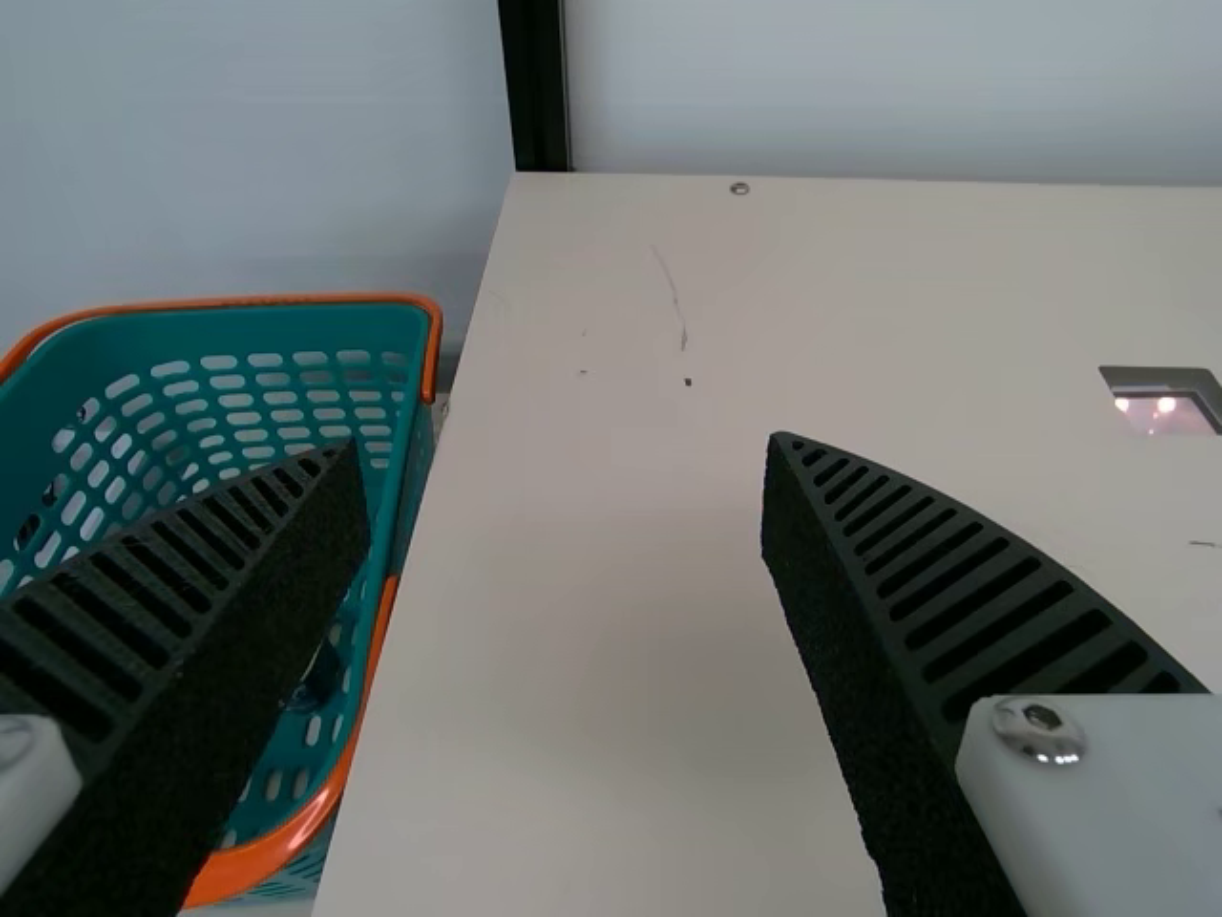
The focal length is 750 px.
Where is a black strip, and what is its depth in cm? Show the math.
Position in the image: (537, 81)
Edge pixels: (506, 87), (565, 84)
Span in the image = sqrt((565 - 506)^2 + (87 - 84)^2) = 59 px
True span: about 4.1 cm
Depth = focal length * true span / span in the image = 750 * 4.1 / 59 = 52.1 cm
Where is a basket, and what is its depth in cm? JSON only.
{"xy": [134, 405], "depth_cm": 54.5}
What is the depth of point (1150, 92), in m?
0.548
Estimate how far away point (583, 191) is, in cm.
54.3
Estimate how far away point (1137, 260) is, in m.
0.487
